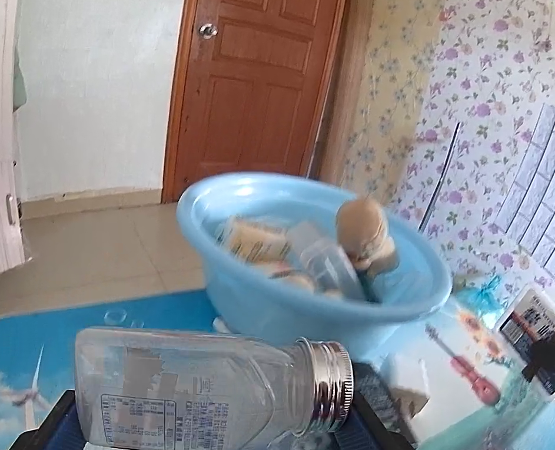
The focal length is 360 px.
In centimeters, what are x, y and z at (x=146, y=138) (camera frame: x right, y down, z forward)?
(-57.9, -41.7, 155.5)

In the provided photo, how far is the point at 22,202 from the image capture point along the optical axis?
1.306 meters

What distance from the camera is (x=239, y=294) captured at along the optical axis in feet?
0.843

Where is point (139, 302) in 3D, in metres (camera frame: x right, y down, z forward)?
(-0.126, 0.070, 0.308)

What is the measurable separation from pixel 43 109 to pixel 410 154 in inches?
65.16

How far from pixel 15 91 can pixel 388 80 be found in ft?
5.435

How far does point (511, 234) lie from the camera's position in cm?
128.6

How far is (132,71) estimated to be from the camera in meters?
1.372

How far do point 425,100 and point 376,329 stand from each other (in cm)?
163.0

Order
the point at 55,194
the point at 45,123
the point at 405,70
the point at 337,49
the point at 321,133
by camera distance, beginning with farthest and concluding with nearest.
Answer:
the point at 321,133 > the point at 337,49 > the point at 405,70 > the point at 55,194 > the point at 45,123

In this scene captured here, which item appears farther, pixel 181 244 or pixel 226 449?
pixel 181 244

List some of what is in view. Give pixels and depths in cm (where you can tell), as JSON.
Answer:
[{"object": "light blue basin", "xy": [414, 311], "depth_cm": 22.7}, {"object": "tan plush toy", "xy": [364, 234], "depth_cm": 27.7}, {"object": "clear plastic bottle", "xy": [185, 393]}]

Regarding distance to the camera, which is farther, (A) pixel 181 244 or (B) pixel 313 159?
(B) pixel 313 159

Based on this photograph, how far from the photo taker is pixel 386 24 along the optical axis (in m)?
1.668

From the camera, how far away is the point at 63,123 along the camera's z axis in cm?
129.2

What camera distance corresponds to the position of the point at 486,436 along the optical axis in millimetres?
250

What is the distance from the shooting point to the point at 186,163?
1.734m

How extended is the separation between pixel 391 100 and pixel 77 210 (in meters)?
1.628
